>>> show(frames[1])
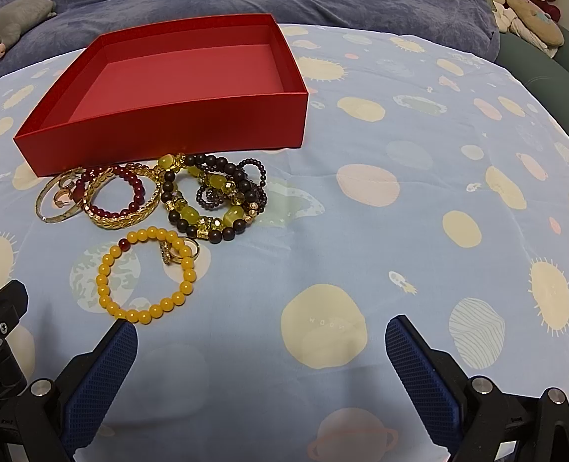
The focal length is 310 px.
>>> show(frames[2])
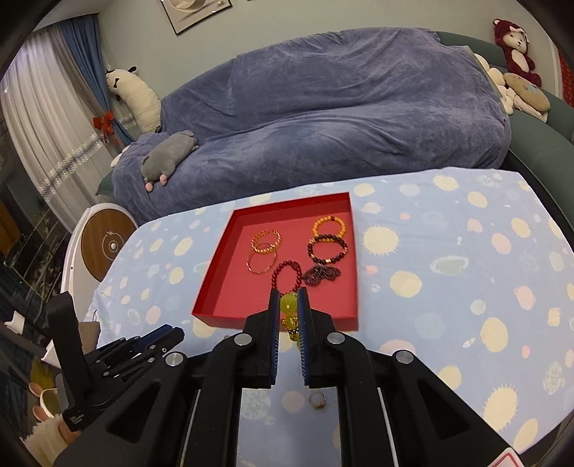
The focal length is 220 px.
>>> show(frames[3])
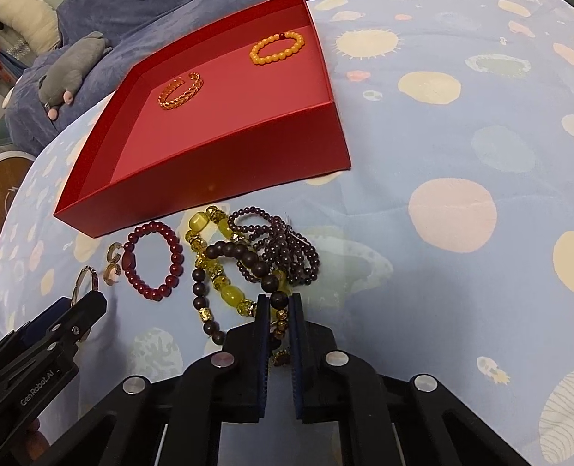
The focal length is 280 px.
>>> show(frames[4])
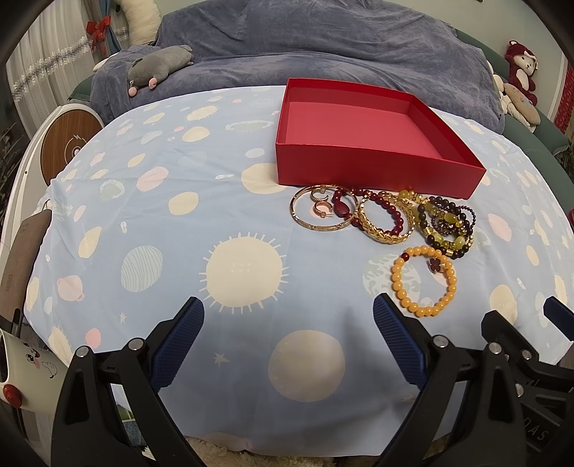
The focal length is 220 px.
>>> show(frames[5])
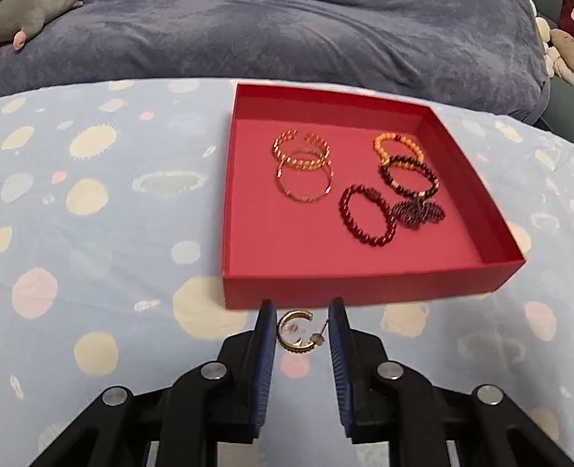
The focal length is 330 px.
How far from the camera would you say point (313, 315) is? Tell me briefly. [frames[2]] Measured from the camera, point (313, 315) is 3.9in away.
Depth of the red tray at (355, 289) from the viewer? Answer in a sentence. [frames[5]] The camera is separated from the red tray at (355, 289) by 8.6in.
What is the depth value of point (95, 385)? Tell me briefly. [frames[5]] The range from the camera to point (95, 385) is 7.0in.
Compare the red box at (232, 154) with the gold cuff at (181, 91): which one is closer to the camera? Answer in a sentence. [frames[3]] The nearer to the camera, of the red box at (232, 154) and the gold cuff at (181, 91), is the red box.
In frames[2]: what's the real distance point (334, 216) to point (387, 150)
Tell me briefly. The Euclidean distance from point (334, 216) to point (387, 150) measures 22.7in.
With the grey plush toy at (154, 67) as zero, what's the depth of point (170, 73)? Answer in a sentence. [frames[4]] The range offset of point (170, 73) beyond the grey plush toy at (154, 67) is 4.4in.
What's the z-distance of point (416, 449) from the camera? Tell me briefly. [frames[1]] Point (416, 449) sits 4.8in from the camera.
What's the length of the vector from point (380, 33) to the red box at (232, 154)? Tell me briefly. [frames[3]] Point (380, 33) and the red box at (232, 154) are 8.4in apart.
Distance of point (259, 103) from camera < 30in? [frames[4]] Yes
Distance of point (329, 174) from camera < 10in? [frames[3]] Yes
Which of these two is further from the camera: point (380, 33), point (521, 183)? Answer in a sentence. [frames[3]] Between point (380, 33) and point (521, 183), the object deeper in the scene is point (380, 33).
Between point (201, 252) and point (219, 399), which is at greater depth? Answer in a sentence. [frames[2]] Comparing how far point (201, 252) and point (219, 399) are from the camera, the farther is point (201, 252).
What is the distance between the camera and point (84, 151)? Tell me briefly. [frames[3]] Point (84, 151) sits 9.0in from the camera.
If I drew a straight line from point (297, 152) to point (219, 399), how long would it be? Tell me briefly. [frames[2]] Between point (297, 152) and point (219, 399), the distance is 36.6in.
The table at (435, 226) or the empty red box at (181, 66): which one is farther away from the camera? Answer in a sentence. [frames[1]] Between the table at (435, 226) and the empty red box at (181, 66), the greater distance from the camera belongs to the empty red box.
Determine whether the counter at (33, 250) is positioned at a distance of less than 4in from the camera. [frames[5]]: No
